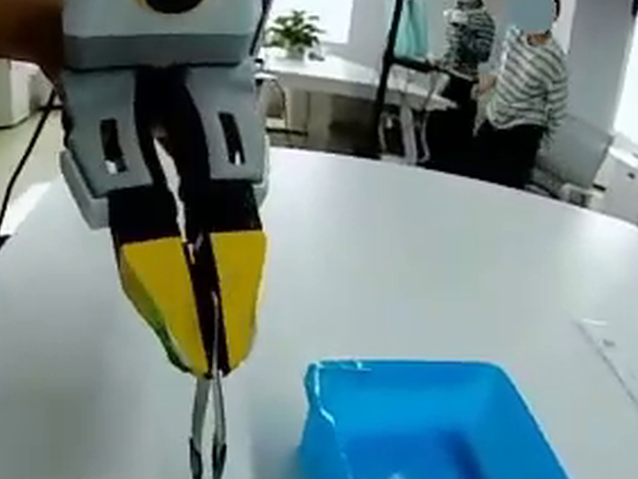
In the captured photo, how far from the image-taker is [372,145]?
7.734ft

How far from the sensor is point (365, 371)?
23.7 centimetres

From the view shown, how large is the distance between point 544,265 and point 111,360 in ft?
1.700

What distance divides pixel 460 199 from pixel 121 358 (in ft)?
1.921

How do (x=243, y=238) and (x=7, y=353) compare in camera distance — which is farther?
(x=7, y=353)

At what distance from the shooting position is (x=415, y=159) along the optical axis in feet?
7.886

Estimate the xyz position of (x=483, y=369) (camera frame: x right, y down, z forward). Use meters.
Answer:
(0.097, 0.070, 0.259)

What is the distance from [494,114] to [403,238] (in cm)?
165.7

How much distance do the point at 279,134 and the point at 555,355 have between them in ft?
10.560

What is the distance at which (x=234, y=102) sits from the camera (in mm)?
192

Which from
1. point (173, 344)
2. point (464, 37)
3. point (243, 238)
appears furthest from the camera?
point (464, 37)

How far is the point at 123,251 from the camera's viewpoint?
145mm

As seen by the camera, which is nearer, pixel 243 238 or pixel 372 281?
pixel 243 238

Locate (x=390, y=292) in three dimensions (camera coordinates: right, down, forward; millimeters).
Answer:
(63, 45, 419)

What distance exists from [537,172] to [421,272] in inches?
70.11

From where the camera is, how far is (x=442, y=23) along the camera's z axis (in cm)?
178.1

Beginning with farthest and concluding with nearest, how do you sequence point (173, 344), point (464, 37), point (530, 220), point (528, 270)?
1. point (464, 37)
2. point (530, 220)
3. point (528, 270)
4. point (173, 344)

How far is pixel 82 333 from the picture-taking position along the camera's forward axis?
29.1 cm

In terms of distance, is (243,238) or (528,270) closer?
(243,238)

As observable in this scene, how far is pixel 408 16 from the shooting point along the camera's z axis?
70.60 inches

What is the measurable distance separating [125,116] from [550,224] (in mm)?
739

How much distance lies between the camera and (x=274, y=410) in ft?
0.873

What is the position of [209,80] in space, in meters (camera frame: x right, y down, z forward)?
(-0.043, -0.069, 0.192)
